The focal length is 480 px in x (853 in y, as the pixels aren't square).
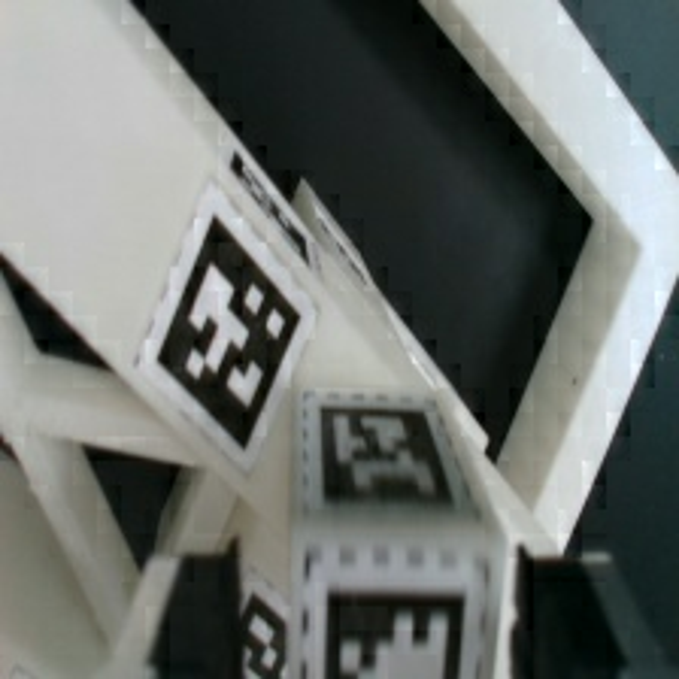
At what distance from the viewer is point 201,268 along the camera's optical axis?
8.8cm

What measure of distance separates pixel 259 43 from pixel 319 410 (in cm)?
11.7

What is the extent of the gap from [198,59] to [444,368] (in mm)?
124

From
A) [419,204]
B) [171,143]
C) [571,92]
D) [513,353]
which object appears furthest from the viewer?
[513,353]

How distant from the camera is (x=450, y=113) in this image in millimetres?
194

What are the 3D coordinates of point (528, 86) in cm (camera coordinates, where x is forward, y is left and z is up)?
(16.6, -6.4, 4.8)

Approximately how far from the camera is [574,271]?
0.22m

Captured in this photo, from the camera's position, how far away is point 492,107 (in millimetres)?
197

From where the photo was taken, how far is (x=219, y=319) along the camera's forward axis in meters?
0.09

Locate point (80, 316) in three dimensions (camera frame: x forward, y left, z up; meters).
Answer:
(0.086, 0.047, 0.002)

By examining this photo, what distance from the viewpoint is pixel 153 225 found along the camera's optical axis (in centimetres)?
8.5

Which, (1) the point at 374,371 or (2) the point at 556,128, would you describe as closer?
(1) the point at 374,371

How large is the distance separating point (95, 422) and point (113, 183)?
1.24 inches

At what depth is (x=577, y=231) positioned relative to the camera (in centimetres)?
21.4

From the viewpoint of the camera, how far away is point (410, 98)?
19.0 cm

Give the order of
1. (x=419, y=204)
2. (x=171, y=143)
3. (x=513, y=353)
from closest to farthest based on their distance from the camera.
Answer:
1. (x=171, y=143)
2. (x=419, y=204)
3. (x=513, y=353)

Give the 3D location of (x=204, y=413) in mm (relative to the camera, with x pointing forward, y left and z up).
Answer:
(93, 27, -9)

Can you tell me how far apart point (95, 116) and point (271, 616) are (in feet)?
0.21

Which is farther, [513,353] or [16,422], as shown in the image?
[513,353]

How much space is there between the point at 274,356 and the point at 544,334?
16.5 cm

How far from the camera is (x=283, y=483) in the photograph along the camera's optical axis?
98mm

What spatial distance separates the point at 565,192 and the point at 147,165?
18.2 cm

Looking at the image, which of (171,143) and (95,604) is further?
(95,604)
